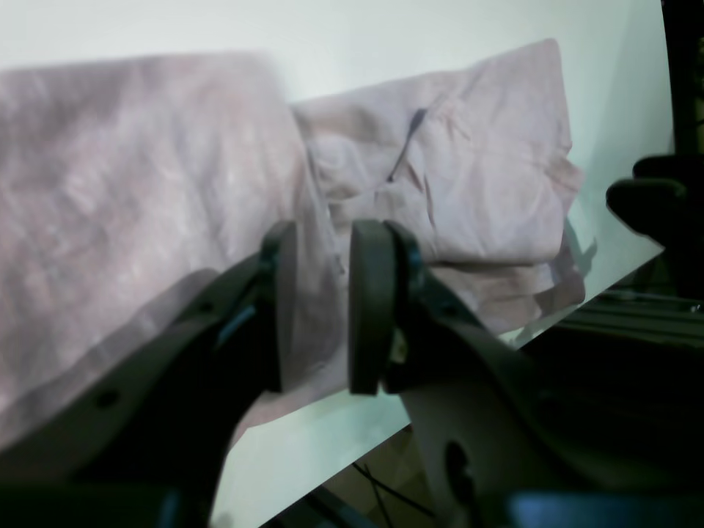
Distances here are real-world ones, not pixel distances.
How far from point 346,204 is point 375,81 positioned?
0.256 ft

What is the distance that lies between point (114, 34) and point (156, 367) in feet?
0.454

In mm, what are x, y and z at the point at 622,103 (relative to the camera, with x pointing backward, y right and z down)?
(-452, 301, -179)

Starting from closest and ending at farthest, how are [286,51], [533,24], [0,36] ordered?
[0,36] → [286,51] → [533,24]

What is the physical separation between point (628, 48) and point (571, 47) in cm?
15.2

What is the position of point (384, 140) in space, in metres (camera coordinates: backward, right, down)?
(-0.217, 0.017, -0.067)

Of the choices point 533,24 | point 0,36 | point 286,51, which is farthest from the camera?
point 533,24

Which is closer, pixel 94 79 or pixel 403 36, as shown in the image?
pixel 94 79

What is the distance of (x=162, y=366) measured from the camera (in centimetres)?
6.7

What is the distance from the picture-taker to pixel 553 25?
13.92 inches

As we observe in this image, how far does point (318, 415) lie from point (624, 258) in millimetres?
427

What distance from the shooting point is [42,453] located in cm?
4.9

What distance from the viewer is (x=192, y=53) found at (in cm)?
15.6

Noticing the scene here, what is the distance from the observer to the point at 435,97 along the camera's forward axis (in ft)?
0.791

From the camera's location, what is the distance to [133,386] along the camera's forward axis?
0.062 m

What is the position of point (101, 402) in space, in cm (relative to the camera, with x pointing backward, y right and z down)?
(-6.0, -3.9, 2.2)

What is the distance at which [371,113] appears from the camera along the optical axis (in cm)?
21.4

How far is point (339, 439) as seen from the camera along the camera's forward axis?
0.210 metres

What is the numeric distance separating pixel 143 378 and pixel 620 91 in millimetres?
549

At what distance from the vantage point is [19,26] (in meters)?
0.126

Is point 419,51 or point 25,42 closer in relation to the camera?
point 25,42

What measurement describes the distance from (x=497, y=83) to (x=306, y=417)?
0.243 m

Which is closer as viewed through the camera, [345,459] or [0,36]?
[0,36]
